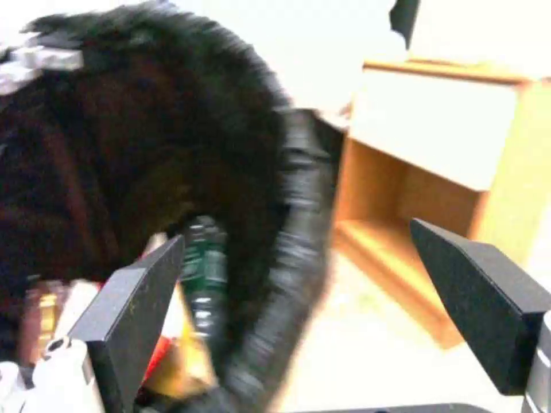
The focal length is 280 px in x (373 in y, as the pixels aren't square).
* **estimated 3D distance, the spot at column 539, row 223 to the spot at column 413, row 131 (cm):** 39.1
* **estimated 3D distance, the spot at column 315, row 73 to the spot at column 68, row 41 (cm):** 58.6
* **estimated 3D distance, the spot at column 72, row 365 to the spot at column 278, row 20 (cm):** 69.2
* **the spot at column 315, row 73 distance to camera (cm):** 73.3
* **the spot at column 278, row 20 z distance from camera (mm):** 660
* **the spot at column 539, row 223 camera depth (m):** 0.707
